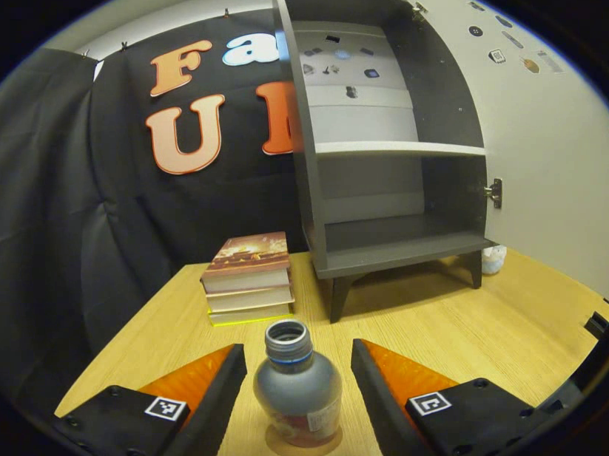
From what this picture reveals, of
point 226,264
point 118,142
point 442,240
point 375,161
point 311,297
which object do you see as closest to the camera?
point 442,240

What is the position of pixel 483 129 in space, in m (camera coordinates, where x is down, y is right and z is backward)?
(-0.228, 0.354, -0.330)

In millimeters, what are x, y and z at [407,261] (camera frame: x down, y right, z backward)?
(62, 171, -369)

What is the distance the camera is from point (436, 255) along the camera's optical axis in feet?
1.212

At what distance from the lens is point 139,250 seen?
0.797 metres

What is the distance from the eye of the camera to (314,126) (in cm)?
59.7

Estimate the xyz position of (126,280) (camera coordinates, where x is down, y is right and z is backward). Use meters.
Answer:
(0.219, -0.690, -0.715)

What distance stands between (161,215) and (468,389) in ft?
3.250

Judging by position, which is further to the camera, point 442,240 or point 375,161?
point 375,161

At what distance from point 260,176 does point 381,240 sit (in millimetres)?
506

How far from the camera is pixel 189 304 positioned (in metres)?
0.531

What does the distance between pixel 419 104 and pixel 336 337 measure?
711mm

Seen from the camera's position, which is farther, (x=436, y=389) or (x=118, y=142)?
(x=118, y=142)

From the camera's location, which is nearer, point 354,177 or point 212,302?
point 212,302

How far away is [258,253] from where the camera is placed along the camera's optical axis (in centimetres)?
51.8

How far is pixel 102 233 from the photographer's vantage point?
2.129 feet

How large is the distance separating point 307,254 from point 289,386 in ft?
2.210

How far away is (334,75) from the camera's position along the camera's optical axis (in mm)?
564

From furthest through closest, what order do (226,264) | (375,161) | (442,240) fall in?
1. (375,161)
2. (226,264)
3. (442,240)

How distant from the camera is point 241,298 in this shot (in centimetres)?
44.0

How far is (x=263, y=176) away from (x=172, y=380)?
0.772m

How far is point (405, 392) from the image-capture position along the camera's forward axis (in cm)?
7.3

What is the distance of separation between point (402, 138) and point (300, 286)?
1.825ft
